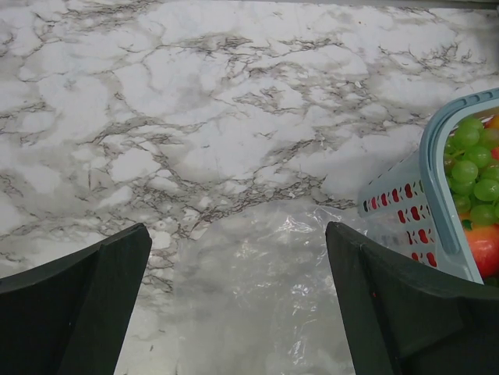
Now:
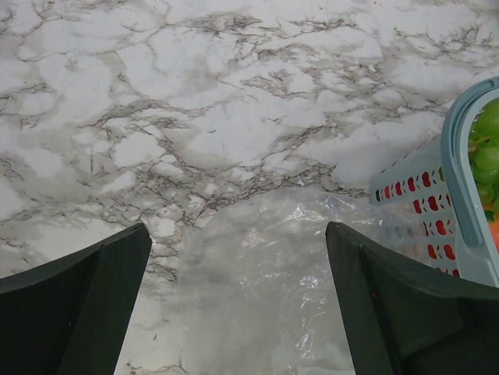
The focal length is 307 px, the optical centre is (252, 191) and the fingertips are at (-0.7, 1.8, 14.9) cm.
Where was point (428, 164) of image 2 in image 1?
[410, 176]
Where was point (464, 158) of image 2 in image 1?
[440, 171]
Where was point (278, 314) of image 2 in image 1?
[271, 322]
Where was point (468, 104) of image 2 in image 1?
[443, 120]
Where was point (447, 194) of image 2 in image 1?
[426, 205]
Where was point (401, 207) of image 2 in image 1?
[386, 217]
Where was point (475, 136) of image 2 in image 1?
[451, 150]
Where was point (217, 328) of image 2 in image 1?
[212, 337]
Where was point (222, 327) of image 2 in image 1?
[217, 336]
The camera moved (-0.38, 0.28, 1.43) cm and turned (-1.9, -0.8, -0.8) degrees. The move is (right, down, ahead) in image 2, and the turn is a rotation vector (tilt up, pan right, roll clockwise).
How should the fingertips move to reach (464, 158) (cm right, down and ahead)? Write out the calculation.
Same point in image 1: (440, 171)
Lens distortion: small
With the camera's turn undone = (440, 171) rotated by (1.9, 0.8, 0.8) degrees = (447, 163)
Disparity in x = 447 - 464 = -17 px
Pixels from centre = 447 - 252 = 195 px
Depth = (focal length * move right - pixels from centre * move ahead) / disparity = (307 * (-0.38) - 195 * 1.43) / (-17) = (-116.66 - 278.85) / (-17) = -395.51 / (-17) = 23.3 cm
Right of the camera: about 16.3 cm
Down from the camera: about -2.6 cm
Offset = (right, down, depth) - fingertips = (16.3, -2.6, 23.3) - (-0.7, 1.8, 14.9) = (17.0, -4.4, 8.4) cm
Between the fingers? no
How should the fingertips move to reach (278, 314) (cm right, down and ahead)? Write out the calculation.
Same point in image 1: (271, 322)
Lens distortion: small
With the camera's turn undone = (271, 322) rotated by (1.9, 0.8, 0.8) degrees = (273, 311)
Disparity in x = 273 - 278 = -5 px, too small to triangulate
Depth: about 34.8 cm
Right of the camera = (x - centre x) * depth / focal length = (278 - 252) * 34.8 / 307 = 2.9 cm
Down from the camera = (y - centre y) * depth / focal length = (314 - 191) * 34.8 / 307 = 13.9 cm
Offset = (right, down, depth) - fingertips = (2.9, 13.9, 34.8) - (-0.7, 1.8, 14.9) = (3.6, 12.1, 19.9) cm
Between the fingers? no
